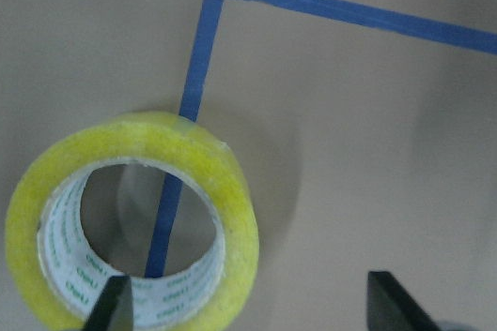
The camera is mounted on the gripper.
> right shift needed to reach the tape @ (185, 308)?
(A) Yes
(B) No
B
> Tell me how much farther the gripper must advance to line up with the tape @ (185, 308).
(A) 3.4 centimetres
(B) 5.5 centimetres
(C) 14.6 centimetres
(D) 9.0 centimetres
A
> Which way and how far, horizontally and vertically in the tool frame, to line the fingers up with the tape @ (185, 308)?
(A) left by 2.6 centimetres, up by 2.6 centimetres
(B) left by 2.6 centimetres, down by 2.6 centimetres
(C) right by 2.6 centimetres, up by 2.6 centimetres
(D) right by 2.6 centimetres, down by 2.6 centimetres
B
